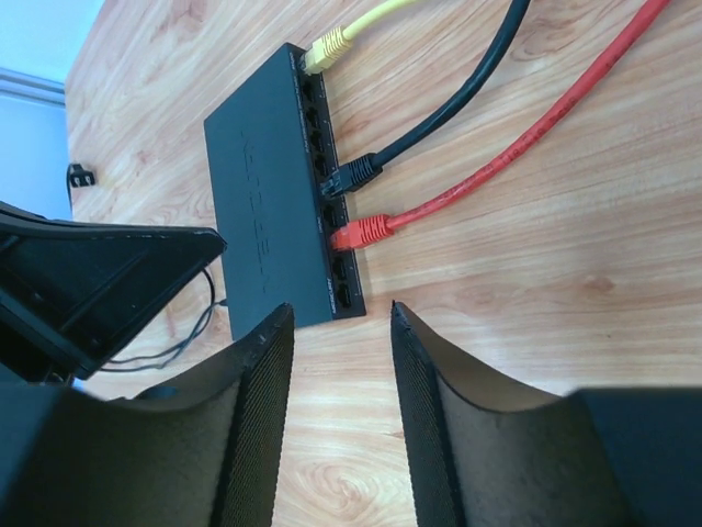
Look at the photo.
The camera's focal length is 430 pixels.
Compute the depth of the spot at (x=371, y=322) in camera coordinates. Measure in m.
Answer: 0.228 meters
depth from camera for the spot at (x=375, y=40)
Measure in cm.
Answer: 22.4 centimeters
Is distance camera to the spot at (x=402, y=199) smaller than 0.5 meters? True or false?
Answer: true
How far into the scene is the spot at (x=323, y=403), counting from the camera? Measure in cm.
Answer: 25.5 centimeters
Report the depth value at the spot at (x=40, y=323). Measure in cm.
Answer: 17.2 centimeters
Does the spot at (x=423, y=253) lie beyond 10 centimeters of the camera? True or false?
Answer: true
